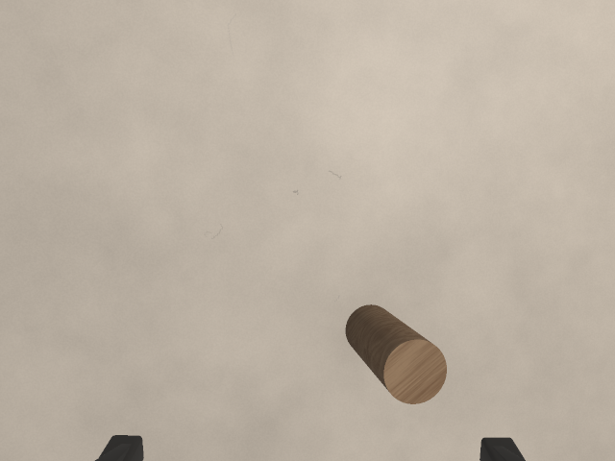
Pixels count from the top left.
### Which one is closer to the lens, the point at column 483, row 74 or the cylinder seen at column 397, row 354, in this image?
The cylinder seen at column 397, row 354, by the look of it.

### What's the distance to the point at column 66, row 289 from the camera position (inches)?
Looks like 8.8 in.

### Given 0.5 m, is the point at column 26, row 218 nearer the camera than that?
Yes.

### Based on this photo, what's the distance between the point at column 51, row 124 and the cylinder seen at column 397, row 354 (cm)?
Straight line: 17.2 cm.

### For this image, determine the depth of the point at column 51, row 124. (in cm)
Around 21.9 cm.

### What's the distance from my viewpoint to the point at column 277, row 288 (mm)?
239 mm.

